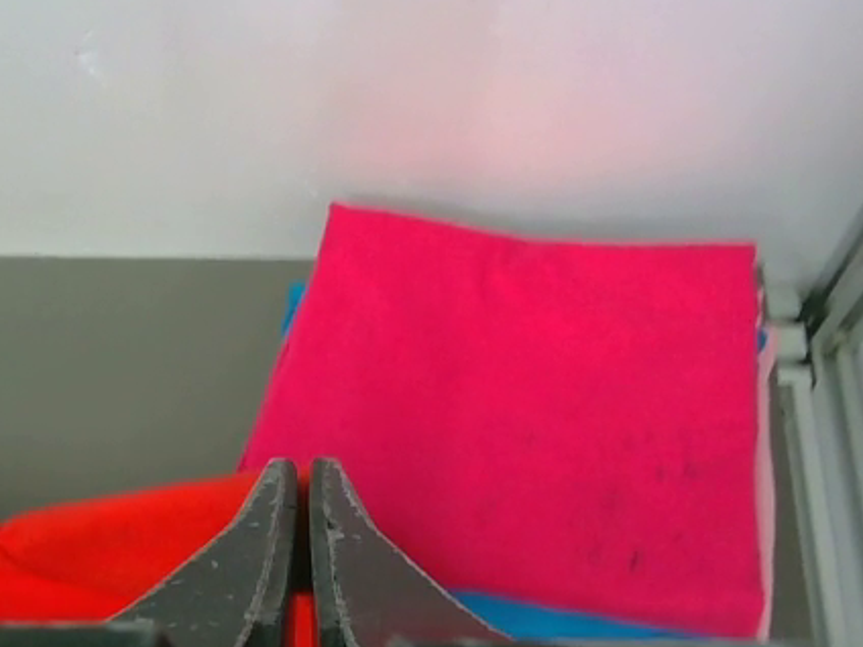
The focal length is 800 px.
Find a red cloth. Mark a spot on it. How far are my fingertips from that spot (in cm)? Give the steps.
Where the fingertips would meet: pixel (305, 483), depth ≈ 14.9 cm
Red cloth: pixel (536, 407), depth ≈ 38.4 cm
Ahead = object depth - fingertip depth = 38.4 - 14.9 = 23.5 cm
Right of the fingertips ≈ 10.5 cm
Down from the fingertips ≈ -0.4 cm
Straight-line distance = sqrt(ahead^2 + right^2 + down^2) = sqrt(23.5^2 + 10.5^2 + (-0.4)^2) = 25.7 cm
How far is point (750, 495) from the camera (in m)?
0.34
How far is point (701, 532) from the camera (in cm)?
34.0
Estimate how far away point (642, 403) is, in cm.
37.6
